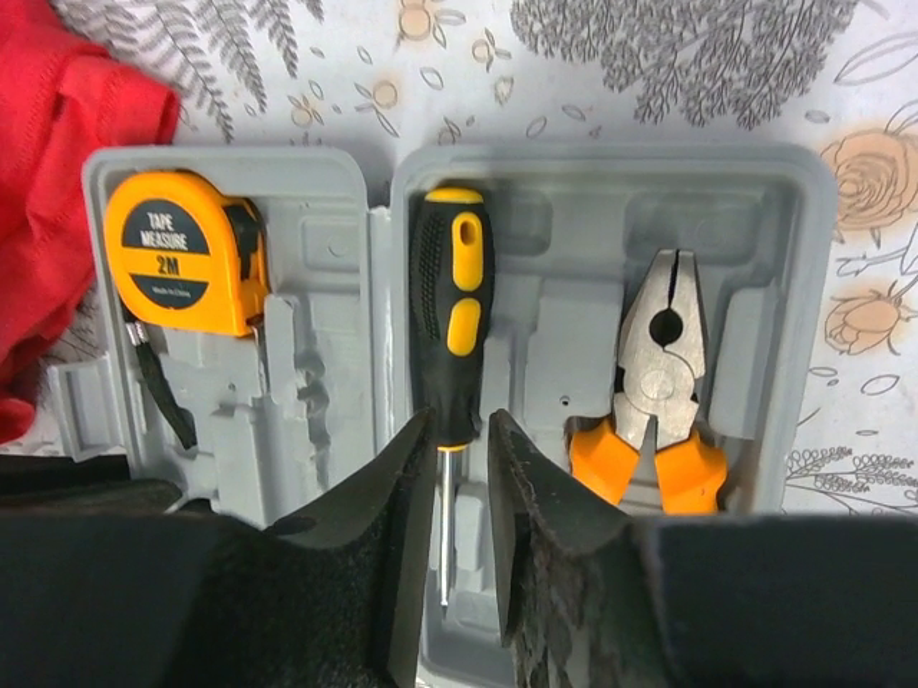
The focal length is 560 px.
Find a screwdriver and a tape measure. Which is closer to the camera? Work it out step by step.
Screwdriver: pixel (451, 254), depth ~ 16.6 cm
Tape measure: pixel (182, 242), depth ~ 19.9 cm
Compare the depths: 16.6 < 19.9
Closer to the camera: screwdriver
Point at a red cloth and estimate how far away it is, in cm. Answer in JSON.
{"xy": [72, 101], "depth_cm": 21.2}
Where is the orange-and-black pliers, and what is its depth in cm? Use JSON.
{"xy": [661, 337], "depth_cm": 16.1}
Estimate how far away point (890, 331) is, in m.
0.159
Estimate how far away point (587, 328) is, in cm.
16.9
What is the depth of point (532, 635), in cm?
6.2
